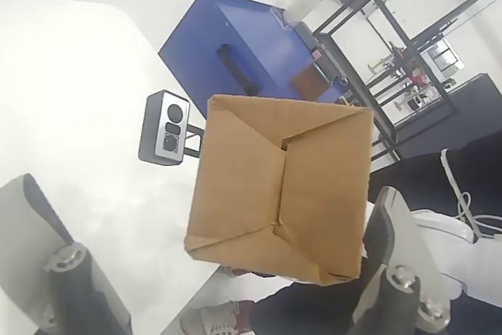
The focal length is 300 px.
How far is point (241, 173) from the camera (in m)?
0.149
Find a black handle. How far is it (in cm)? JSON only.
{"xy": [223, 51], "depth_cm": 69.5}
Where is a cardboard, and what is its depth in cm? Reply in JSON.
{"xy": [283, 173], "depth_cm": 14.7}
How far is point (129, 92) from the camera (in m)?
0.578
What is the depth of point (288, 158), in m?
0.147
